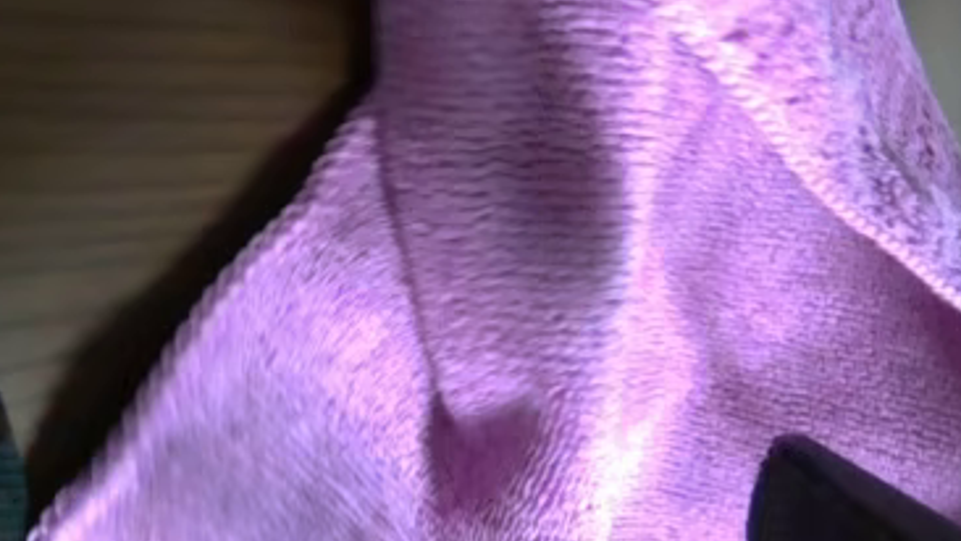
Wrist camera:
The side offset from the fingertips to the cloth at x=389, y=460 works out to 0.3cm to the right.
The fingertips would draw even with the cloth at x=389, y=460 after a forward move of 2.4cm.
